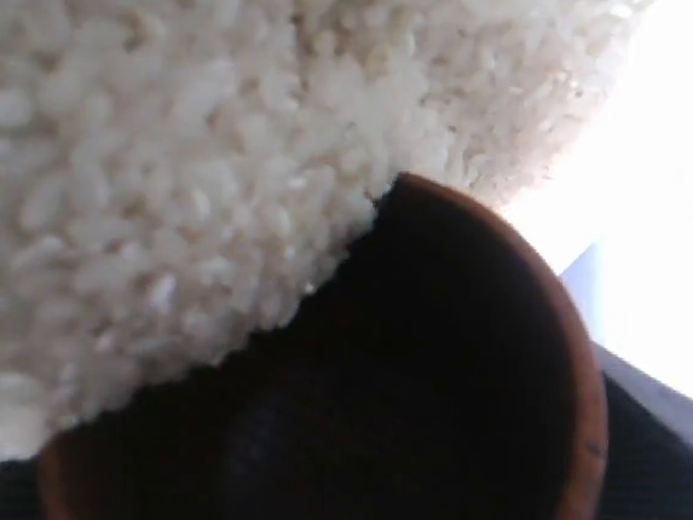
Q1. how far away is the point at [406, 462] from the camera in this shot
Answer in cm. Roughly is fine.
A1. roughly 12cm

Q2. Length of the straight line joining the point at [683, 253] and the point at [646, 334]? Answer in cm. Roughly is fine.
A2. roughly 9cm

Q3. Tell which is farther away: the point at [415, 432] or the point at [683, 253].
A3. the point at [683, 253]

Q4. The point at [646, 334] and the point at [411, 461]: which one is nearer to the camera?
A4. the point at [411, 461]

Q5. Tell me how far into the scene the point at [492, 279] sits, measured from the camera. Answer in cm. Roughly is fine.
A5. roughly 10cm

